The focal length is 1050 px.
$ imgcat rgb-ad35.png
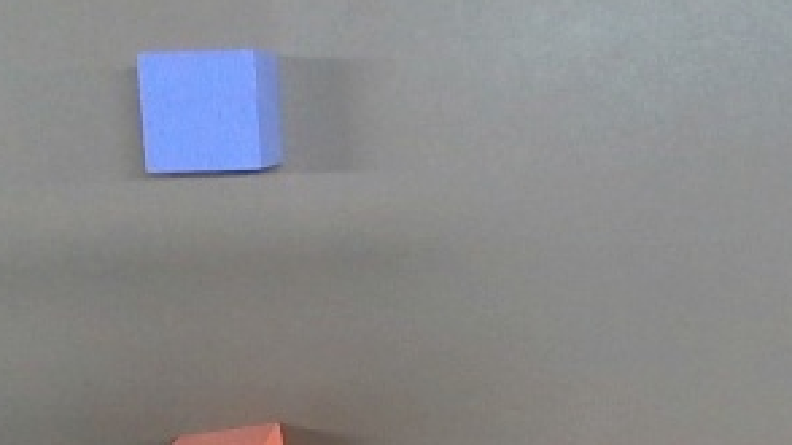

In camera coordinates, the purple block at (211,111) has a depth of 0.52 m.
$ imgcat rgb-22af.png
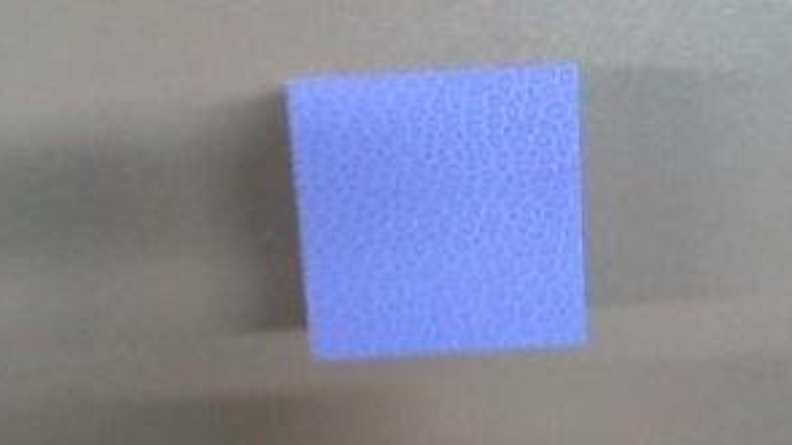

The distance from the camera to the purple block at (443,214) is 0.21 m.
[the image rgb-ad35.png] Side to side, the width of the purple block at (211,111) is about 0.08 m.
